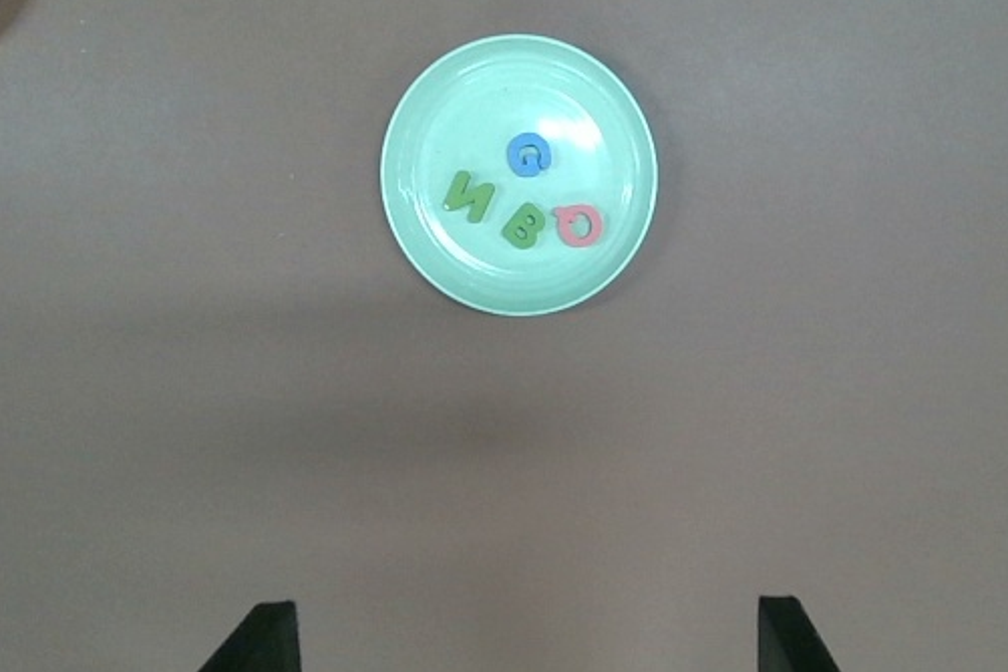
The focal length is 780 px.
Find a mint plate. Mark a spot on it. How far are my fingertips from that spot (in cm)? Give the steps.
Where the fingertips would meet: at (528, 612), depth: about 16.4 cm
Mint plate: at (425, 95), depth: about 55.4 cm
Forward = object depth - fingertip depth = 55.4 - 16.4 = 39.0 cm
Right of the fingertips: about -9.9 cm
Down from the fingertips: about -22.6 cm
Distance = sqrt(forward^2 + right^2 + down^2) = sqrt(39.0^2 + (-9.9)^2 + (-22.6)^2) = 46.1 cm
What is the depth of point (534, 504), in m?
0.629
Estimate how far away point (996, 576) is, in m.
0.633
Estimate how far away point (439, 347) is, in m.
0.606
